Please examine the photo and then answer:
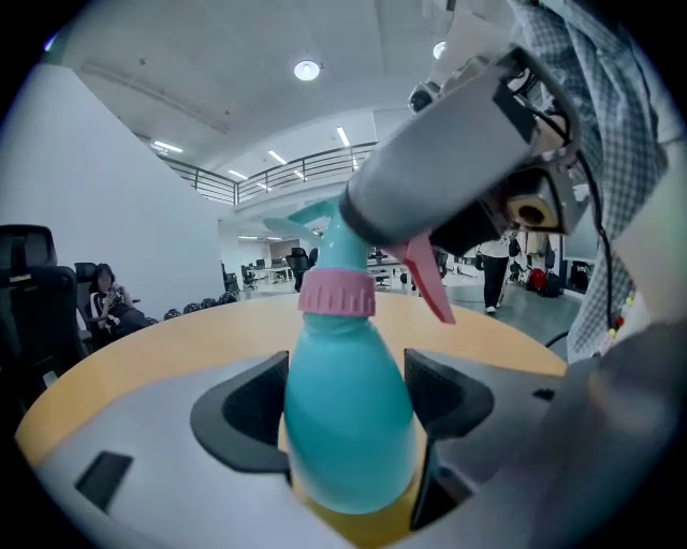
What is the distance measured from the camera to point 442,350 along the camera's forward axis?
0.732ft

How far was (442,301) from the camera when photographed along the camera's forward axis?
8.4cm

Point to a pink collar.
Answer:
[336,295]

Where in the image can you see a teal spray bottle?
[350, 429]

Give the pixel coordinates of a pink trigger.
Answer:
(429, 283)

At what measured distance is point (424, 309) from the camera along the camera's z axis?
419 millimetres

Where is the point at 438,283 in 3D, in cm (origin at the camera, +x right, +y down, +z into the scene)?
(5.2, 0.6, 8.3)

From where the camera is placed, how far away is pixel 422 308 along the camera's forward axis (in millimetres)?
426

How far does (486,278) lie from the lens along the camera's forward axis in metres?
1.521

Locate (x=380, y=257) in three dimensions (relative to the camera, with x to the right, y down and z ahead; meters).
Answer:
(0.414, -0.188, 1.902)

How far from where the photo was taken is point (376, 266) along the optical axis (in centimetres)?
184.6

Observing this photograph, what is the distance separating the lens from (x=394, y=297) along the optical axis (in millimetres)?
573

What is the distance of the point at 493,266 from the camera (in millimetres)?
1388
